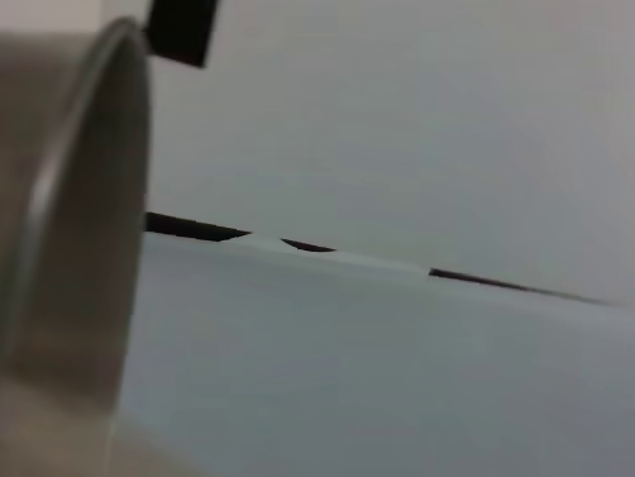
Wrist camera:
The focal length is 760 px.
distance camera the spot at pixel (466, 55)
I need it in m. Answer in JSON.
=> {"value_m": 0.75}
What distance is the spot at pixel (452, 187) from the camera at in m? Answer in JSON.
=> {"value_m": 0.84}
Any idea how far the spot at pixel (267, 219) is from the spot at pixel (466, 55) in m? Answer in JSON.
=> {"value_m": 0.28}
